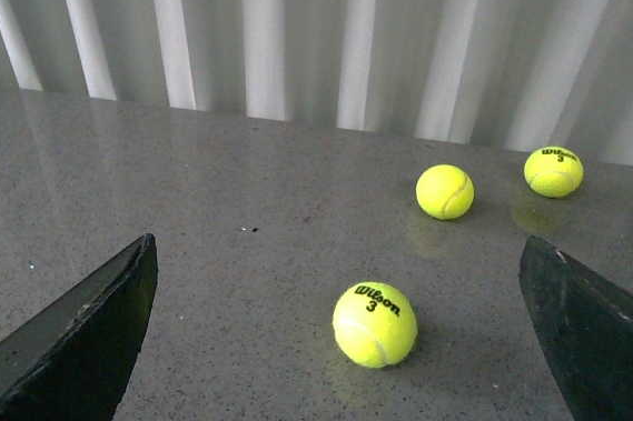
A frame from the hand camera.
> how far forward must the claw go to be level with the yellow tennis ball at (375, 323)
6 in
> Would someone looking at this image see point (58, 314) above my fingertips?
no
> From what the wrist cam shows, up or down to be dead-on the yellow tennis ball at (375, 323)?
down
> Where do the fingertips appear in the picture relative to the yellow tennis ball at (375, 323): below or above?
above
